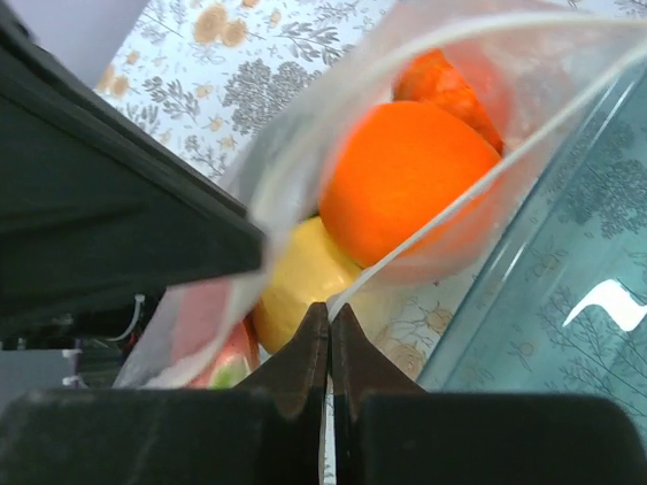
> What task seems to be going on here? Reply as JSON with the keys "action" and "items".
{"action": "handling an open plastic bag, probably to pack or unpack it", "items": "fruit-like objects"}
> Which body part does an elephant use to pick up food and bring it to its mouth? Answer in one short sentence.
An elephant uses its trunk.
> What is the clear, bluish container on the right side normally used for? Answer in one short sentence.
It is normally used for holding or storing things such as food.
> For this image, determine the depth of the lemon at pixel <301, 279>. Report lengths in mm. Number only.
198
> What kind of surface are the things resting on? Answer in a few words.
A pale, floral-patterned surface
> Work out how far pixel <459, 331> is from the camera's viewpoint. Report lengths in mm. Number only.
305
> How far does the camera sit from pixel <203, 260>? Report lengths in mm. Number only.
123
